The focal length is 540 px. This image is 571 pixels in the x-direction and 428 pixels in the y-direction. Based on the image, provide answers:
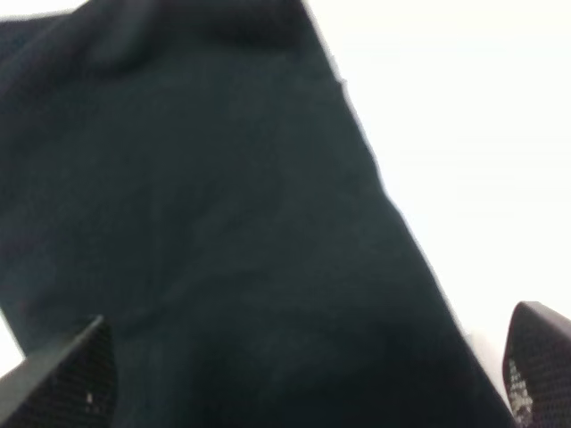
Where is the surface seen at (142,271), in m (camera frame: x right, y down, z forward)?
(-0.059, 0.025, 0.225)

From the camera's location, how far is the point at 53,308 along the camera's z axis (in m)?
0.22

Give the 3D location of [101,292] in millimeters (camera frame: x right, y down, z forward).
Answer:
(-75, 33, 222)

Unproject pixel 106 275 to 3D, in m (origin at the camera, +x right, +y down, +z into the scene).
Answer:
(-0.073, 0.026, 0.223)

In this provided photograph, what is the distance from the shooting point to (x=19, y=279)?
0.22 m

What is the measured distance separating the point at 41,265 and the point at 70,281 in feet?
0.04

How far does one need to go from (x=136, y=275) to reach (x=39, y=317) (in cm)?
4.1

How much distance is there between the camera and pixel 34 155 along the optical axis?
23.7cm

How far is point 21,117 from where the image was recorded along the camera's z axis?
0.24 m

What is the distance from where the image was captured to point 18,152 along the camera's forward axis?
236 millimetres

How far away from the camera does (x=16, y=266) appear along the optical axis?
0.22m

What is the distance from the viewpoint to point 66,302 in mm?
221

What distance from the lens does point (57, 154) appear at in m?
0.24

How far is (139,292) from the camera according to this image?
0.731 ft
